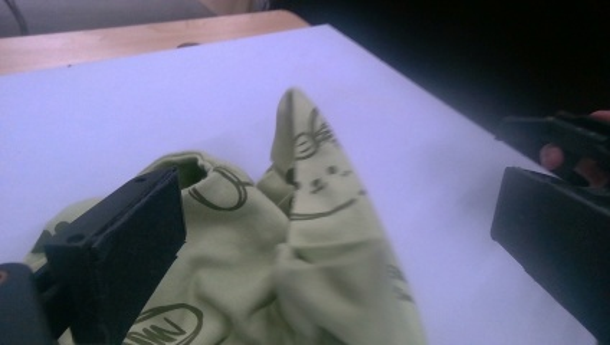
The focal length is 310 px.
Question: Which of point <525, 247> and point <478, 32> is at the greater distance from the camera?
Answer: It's point <478, 32>.

Question: Identify whichever of point <399, 233> and point <533, 258> lies farther from the camera.
Answer: That would be point <399, 233>.

Question: Camera distance of point <62, 204>?
Answer: It's 214 millimetres away.

Question: Need depth of point <560, 289> from the camera.
Answer: It's 69 millimetres away.

Question: Say how far point <399, 233> is from point <478, 32>.
Answer: Looks like 365 millimetres.

